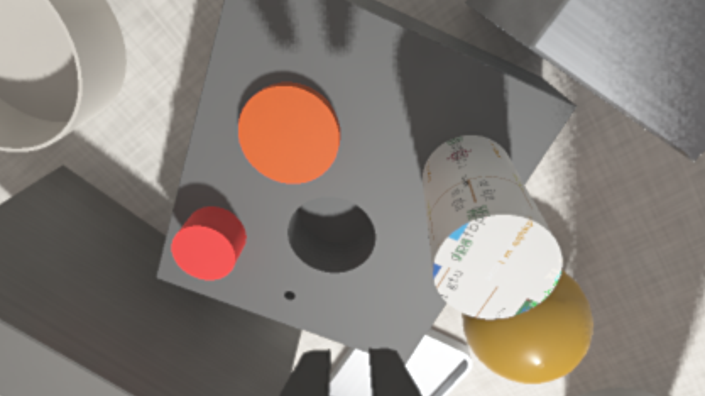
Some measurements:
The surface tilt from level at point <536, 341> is 23°.
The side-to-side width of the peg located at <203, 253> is 0.028 meters.
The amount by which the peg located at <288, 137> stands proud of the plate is 0.006 meters.
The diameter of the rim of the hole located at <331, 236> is 0.041 meters.
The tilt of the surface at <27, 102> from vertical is 89°.
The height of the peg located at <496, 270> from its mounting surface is 0.068 meters.
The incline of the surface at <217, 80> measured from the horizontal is 0°.
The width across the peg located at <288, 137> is 0.041 meters.
